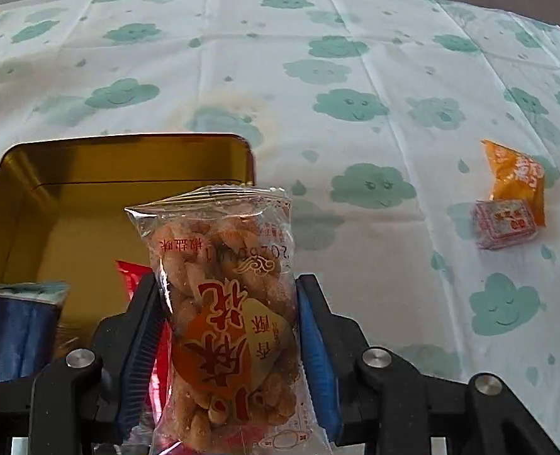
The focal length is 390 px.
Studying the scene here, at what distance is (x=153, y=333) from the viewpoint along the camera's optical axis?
0.099m

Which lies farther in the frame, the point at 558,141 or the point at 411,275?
the point at 558,141

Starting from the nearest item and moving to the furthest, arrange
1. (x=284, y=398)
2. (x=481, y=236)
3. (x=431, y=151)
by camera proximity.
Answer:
(x=284, y=398) < (x=481, y=236) < (x=431, y=151)

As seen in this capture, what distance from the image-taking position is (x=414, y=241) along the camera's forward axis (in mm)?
267

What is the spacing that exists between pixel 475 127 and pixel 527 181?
94 millimetres

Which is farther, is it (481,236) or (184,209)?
(481,236)

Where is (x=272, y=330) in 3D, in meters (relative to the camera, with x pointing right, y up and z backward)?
(-0.002, -0.029, -0.108)

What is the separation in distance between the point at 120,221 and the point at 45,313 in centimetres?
9.4

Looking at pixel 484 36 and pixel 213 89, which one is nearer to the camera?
pixel 213 89

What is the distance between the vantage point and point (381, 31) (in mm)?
420

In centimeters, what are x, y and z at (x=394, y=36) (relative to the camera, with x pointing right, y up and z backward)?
(14.5, 22.5, -41.7)

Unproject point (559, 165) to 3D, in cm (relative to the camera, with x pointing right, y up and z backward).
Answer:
(29.5, 5.3, -32.5)

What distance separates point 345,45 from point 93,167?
0.980ft

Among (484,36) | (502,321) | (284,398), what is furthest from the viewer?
(484,36)

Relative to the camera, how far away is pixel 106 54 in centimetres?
36.0

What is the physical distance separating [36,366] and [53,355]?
1.5cm

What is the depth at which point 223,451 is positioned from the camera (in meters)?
0.100

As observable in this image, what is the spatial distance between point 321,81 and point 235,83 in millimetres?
84

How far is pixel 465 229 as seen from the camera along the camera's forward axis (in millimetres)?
276

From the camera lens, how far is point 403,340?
229mm

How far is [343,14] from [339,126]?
0.217 metres

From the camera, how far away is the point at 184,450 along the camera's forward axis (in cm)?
10.0

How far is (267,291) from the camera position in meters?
0.113
